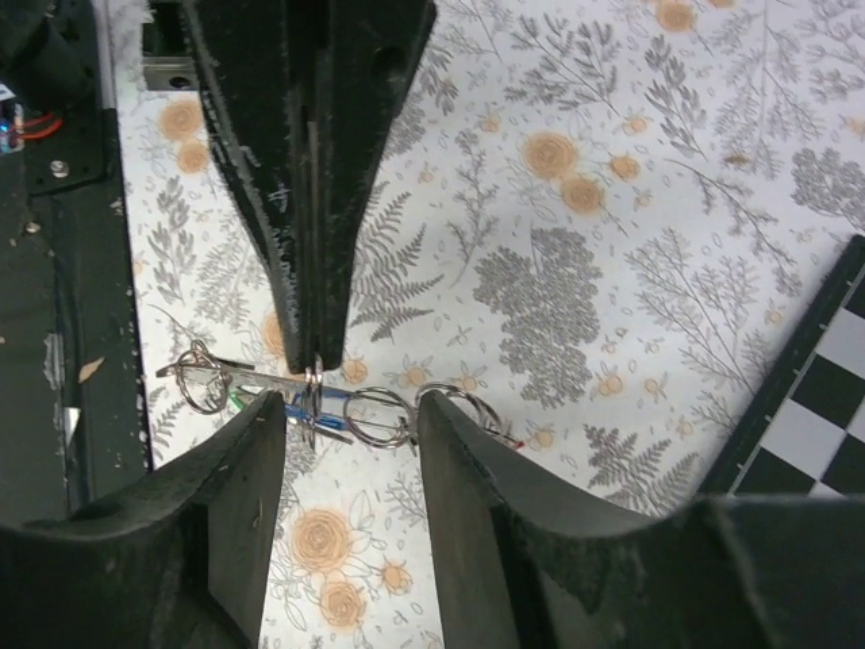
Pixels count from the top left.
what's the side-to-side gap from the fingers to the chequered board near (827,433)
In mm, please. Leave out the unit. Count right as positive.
+286
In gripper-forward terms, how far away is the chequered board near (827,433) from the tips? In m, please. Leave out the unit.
0.095
